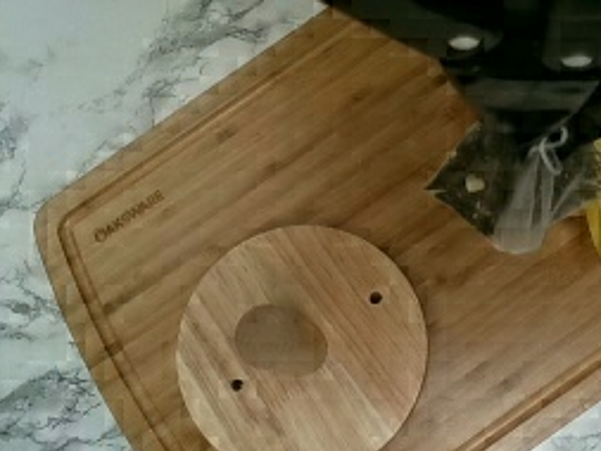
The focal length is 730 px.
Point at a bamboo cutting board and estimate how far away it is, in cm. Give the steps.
Location: (252, 153)
Opposite edges: (283, 41), (554, 428)
Apparent size = √((554 − 283)² + (428 − 41)²) = 472 px
Real size ≈ 29.3 cm
Distance from the camera = focal length × real size ÷ apparent size = 730 × 29.3 ÷ 472 = 45.3 cm
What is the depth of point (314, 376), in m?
0.406
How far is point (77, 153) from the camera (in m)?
0.493
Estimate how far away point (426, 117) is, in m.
0.453
